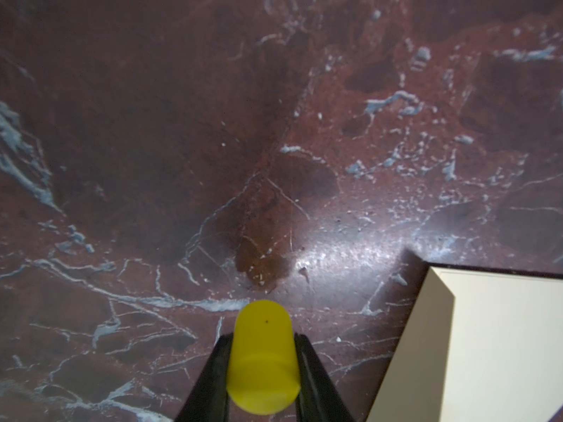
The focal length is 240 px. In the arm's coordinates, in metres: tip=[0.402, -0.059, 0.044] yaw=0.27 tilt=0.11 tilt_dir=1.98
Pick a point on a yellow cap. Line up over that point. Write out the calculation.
Yellow cap: at (263, 358)
Going straight down, the gripper lands at: (261, 344)
Gap right in the image ≈ 0.001 m
Gap up in the image ≈ 0.012 m, ignoring height (the point only appears below the landing spot because of the viewpoint)
Image right, in the arm's axes = (cos(yaw), sin(yaw)) = (cos(0.27), sin(0.27)) = (0.964, 0.267)
Image up, in the arm's axes = (-sin(yaw), cos(yaw)) = (-0.267, 0.964)
Move = gap right × image right + gap up × image up = 0.001 × (0.964, 0.267) + 0.012 × (-0.267, 0.964) = (-0.002, 0.012) m
Goal = tip + move = (0.402, -0.059) + (-0.002, 0.012) = (0.400, -0.047) m
Distance to move = √((-0.002)² + 0.012²) = 0.012 m
Lined up before the move (within 0.02 m)? 0.012 < 0.02, so yes
